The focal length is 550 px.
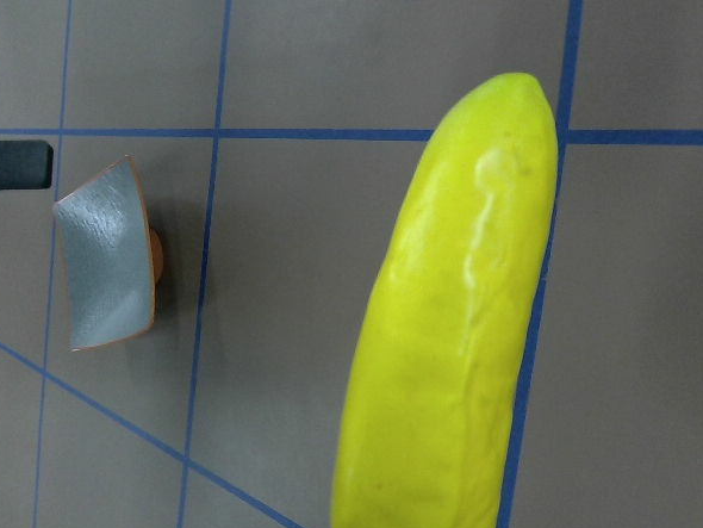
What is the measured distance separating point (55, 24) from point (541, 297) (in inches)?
35.76

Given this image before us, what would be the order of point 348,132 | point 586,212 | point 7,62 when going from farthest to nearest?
1. point 7,62
2. point 348,132
3. point 586,212

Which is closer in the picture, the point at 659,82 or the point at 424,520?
the point at 424,520

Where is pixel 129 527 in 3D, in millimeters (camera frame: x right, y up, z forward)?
(-308, -365, 766)

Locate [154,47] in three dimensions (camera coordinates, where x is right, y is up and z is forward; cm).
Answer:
(-26.0, 28.6, 73.0)

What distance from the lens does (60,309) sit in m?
0.900

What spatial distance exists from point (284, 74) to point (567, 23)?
11.53 inches

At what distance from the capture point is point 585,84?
1.270 feet

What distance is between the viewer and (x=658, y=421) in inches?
14.04

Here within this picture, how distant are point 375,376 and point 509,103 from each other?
0.252 ft

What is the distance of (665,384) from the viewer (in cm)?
35.4

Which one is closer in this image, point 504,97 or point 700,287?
point 504,97

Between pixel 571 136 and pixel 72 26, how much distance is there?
82.0 cm

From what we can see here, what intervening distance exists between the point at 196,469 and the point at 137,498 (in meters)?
0.149

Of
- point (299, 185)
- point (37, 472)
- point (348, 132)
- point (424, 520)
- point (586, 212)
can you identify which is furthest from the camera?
point (37, 472)

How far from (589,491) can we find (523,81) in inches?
13.37

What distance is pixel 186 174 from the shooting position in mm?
684

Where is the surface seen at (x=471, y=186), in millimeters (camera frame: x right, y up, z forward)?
(29, 19, 132)

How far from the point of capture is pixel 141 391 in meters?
0.748

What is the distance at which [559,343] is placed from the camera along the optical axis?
39.7cm

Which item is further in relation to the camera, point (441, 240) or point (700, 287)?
point (700, 287)

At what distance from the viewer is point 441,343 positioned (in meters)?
0.124

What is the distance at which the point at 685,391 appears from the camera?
13.66 inches
